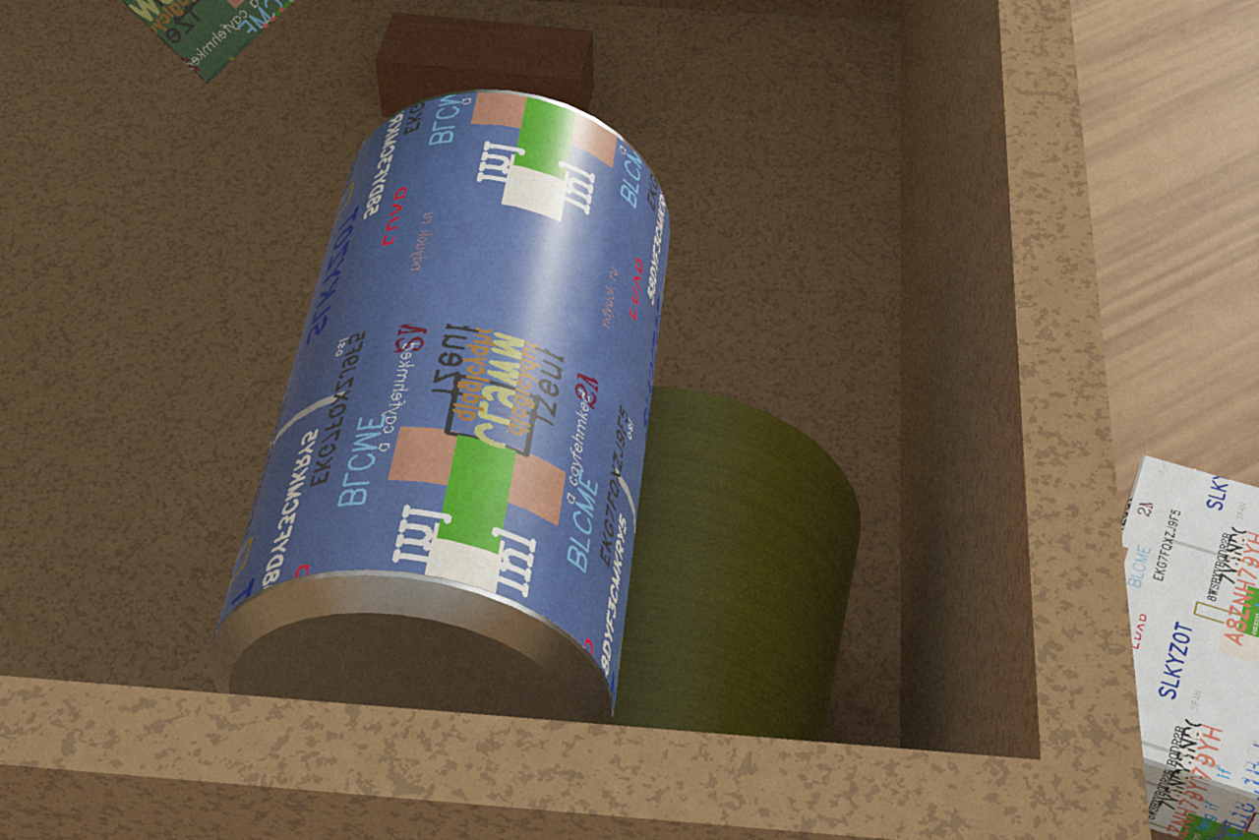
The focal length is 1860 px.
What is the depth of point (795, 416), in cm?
49.4
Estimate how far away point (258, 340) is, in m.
0.512
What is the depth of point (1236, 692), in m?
0.410
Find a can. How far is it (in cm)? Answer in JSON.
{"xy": [461, 425], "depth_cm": 29.8}
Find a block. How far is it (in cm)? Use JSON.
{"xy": [481, 60], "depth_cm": 55.7}
